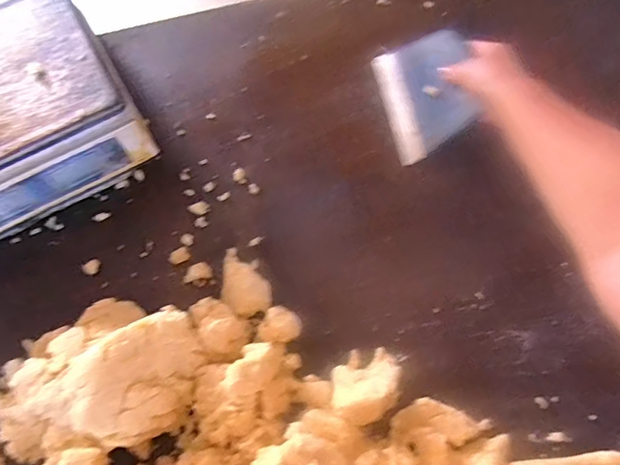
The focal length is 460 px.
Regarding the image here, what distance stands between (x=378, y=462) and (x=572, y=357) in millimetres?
221

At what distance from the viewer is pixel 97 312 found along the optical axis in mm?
476

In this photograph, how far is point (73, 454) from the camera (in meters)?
0.402

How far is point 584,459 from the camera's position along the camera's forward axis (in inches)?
12.86

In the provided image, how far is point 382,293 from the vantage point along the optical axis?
1.614ft

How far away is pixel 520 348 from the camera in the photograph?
0.447m

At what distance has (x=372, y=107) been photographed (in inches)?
23.24

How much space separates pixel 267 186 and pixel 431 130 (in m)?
0.211

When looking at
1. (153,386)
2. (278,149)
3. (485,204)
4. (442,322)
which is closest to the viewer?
(153,386)

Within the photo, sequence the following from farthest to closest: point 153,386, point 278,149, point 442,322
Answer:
point 278,149, point 442,322, point 153,386

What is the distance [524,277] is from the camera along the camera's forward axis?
1.560 feet

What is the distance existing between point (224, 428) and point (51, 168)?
33.5cm

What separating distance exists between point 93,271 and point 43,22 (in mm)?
292

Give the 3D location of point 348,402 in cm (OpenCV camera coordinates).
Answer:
(3.5, 15.0, 40.3)

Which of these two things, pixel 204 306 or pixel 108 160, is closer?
pixel 204 306

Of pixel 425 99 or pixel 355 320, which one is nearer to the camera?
pixel 355 320

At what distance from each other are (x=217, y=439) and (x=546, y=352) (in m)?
0.327

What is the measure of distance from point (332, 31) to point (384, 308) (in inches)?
16.03

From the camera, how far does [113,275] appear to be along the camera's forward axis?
1.760 feet

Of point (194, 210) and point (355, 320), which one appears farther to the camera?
point (194, 210)

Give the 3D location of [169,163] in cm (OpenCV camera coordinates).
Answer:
(-17.4, -8.7, 59.5)

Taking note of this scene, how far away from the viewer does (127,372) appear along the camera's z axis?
409 millimetres

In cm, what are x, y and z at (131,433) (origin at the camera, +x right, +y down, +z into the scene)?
(-14.8, 16.8, 40.1)
